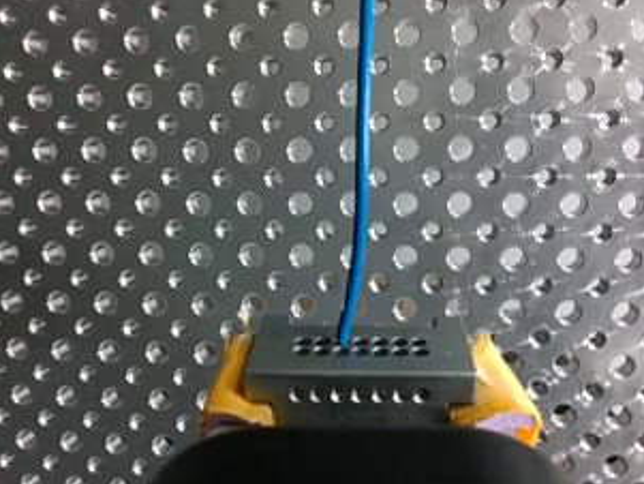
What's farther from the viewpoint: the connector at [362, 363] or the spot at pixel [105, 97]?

The spot at pixel [105, 97]

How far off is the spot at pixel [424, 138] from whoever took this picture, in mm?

~235 mm

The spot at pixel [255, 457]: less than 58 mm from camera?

Nope

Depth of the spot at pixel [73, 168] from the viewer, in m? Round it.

~0.26 m

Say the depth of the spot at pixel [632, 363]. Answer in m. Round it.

~0.24 m

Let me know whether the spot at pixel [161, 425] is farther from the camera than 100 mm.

Yep

